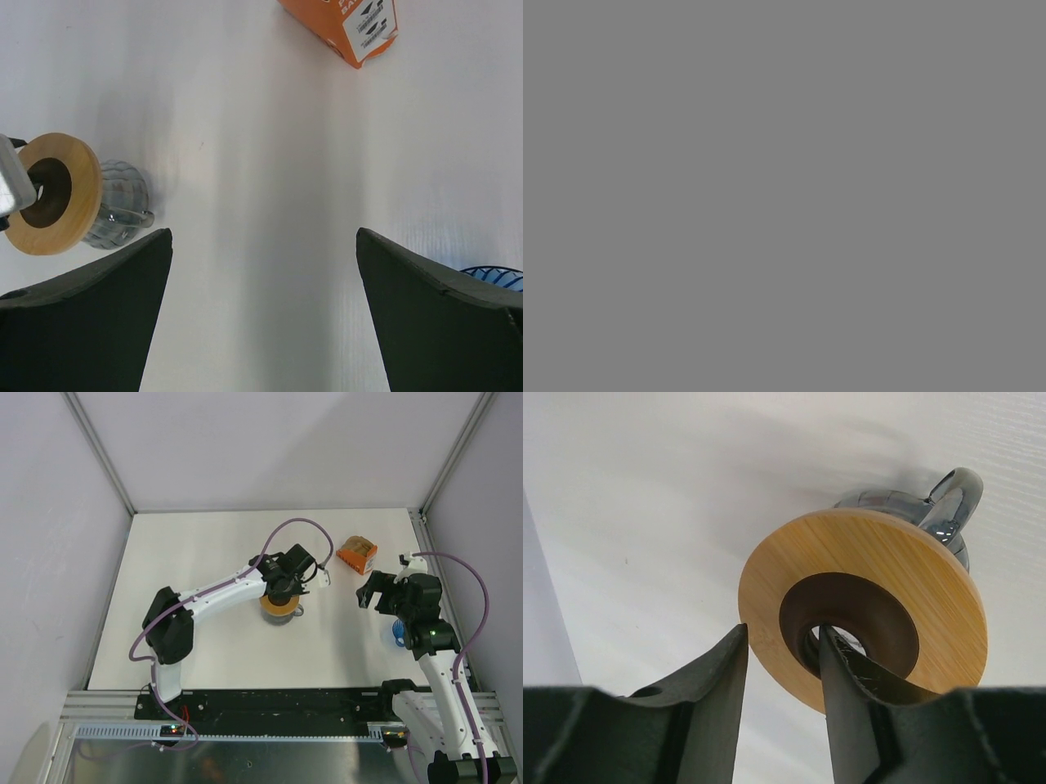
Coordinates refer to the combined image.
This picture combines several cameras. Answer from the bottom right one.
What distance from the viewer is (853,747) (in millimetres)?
72

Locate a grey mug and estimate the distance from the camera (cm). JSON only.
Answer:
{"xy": [883, 500], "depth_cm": 20.3}

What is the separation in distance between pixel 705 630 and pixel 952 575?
1.009ft

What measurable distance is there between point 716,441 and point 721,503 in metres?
0.049

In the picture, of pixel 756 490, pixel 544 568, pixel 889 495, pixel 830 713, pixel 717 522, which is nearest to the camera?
pixel 830 713

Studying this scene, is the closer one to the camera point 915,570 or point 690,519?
point 915,570

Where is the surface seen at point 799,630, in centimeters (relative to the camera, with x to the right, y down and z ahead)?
(0.6, 2.0, 15.5)

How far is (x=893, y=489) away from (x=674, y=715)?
7.99 inches

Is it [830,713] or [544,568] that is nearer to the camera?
[830,713]

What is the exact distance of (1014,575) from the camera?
20.3 centimetres

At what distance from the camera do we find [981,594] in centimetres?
21.7

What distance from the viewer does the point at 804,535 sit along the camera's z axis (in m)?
0.138

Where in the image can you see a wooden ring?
[866, 555]

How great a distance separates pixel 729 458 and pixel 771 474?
0.127 ft

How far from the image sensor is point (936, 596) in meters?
0.124

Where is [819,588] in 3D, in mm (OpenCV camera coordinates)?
(15, -1, 143)

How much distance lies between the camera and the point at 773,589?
15.9cm

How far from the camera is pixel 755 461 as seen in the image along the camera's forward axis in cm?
24.6

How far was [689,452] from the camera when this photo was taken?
26.9 centimetres
